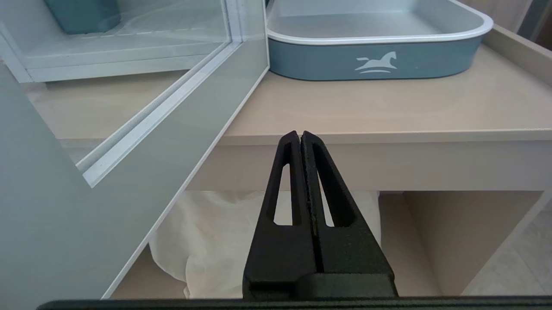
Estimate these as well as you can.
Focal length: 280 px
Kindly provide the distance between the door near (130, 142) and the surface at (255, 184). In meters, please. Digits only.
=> 0.224
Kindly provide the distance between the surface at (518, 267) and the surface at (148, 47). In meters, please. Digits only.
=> 1.379
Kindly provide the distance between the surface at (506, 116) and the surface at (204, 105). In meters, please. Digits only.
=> 0.329
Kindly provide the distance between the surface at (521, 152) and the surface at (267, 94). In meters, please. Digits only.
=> 0.311
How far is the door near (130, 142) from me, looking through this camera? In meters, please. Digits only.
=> 0.158
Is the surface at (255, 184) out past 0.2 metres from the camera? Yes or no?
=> Yes
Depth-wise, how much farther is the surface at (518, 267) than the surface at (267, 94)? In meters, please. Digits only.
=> 0.644
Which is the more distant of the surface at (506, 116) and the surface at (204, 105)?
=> surface at (506, 116)
